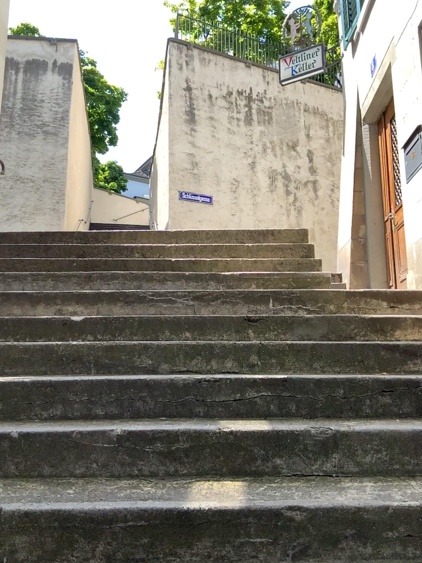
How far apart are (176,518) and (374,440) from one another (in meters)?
0.80

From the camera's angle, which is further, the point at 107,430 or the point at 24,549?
the point at 107,430

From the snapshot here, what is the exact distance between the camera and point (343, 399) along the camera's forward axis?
2113mm

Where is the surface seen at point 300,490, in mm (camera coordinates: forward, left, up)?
(1578, -279, -650)

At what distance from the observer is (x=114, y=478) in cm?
169

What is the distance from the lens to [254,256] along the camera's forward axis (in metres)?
3.72

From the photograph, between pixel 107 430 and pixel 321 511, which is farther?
pixel 107 430

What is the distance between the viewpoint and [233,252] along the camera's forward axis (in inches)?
151

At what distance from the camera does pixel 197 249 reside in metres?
3.90

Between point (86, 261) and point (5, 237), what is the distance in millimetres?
1004

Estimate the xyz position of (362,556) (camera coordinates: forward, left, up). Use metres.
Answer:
(1.42, -0.42, -0.77)

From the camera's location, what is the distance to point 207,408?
207 centimetres

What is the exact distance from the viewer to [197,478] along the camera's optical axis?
5.58 feet

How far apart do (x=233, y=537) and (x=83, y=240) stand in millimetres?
3140

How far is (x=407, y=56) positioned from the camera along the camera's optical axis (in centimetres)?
466

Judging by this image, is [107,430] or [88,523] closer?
[88,523]

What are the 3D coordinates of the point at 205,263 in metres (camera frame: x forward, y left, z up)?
(3.58, 0.04, 0.12)

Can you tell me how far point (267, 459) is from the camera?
69.6 inches

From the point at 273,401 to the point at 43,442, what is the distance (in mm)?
909

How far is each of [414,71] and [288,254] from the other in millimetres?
2155

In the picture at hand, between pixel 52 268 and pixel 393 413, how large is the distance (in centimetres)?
245
